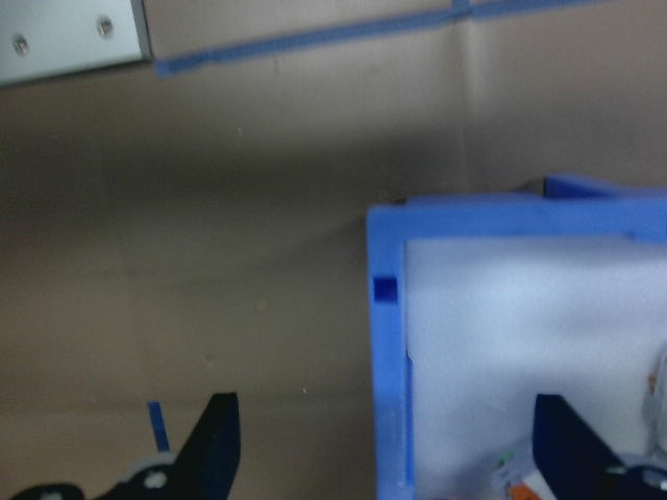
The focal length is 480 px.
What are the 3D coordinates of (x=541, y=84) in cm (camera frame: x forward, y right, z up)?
(24.9, 10.5, 8.6)

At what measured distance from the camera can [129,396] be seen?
31.5 centimetres

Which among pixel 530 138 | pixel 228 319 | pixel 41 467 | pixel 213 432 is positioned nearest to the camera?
pixel 213 432

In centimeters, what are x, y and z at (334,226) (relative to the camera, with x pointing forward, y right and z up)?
(27.6, -0.2, 1.4)

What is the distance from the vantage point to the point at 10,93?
0.926 feet

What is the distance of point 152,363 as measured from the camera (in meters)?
0.308

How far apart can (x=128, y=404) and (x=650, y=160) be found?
34.2cm

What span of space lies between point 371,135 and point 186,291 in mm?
145

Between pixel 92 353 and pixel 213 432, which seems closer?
pixel 213 432

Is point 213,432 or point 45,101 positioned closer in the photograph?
point 213,432

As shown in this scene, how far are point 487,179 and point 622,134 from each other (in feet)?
0.234

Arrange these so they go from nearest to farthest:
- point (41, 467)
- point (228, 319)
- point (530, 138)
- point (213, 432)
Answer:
point (213, 432)
point (530, 138)
point (228, 319)
point (41, 467)

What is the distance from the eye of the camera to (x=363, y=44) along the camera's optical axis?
0.255 m

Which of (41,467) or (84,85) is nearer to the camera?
(84,85)

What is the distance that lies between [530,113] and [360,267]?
0.405ft

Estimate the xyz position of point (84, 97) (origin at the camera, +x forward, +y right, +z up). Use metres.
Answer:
(0.278, -0.146, 0.088)

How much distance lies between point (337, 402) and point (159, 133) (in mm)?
192

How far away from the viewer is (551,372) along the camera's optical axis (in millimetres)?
262

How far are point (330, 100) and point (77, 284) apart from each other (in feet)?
0.638

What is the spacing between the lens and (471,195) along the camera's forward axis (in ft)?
0.866

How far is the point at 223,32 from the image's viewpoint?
0.858 ft

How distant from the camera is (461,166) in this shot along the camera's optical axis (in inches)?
10.30

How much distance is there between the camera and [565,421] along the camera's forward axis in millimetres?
122
